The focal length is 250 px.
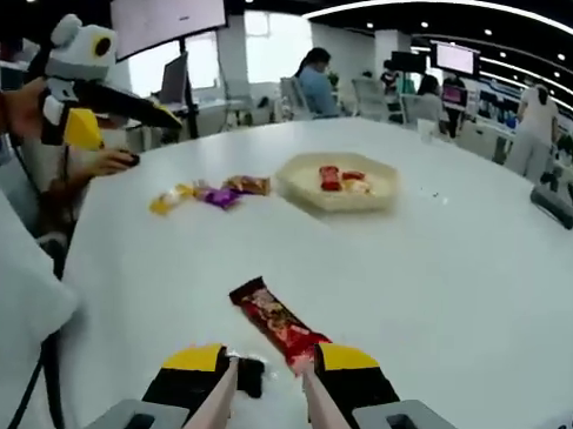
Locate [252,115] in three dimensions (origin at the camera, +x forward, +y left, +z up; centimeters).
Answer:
(465.9, 65.4, 197.6)

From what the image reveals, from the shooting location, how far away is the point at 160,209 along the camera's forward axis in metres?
0.352

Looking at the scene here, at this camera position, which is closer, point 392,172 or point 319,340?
point 319,340

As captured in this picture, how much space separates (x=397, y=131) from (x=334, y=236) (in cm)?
81.0

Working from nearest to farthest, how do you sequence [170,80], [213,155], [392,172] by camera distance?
[392,172]
[213,155]
[170,80]

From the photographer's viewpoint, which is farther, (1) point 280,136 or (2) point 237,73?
(2) point 237,73

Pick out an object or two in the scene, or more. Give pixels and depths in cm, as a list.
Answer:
- red snack bar (270, 313): 18.9 cm
- white table (455, 292): 21.0 cm
- beige tray (297, 188): 36.4 cm

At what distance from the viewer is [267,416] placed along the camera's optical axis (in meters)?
0.123

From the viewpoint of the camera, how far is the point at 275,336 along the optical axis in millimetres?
172

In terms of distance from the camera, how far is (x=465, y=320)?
178mm

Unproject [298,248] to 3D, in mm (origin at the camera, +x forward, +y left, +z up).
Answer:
(280, -13, -39)

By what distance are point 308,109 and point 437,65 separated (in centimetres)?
165.3

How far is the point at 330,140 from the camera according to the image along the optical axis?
712 millimetres

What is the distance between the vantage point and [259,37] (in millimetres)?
4185

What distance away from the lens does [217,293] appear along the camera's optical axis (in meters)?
0.222

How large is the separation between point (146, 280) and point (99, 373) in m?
0.118

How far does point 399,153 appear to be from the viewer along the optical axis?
62.7cm

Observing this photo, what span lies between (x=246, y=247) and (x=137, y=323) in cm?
14.8
